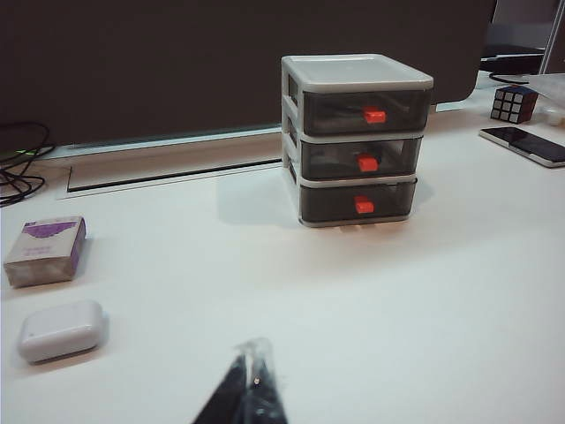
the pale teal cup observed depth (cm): Not in this picture.
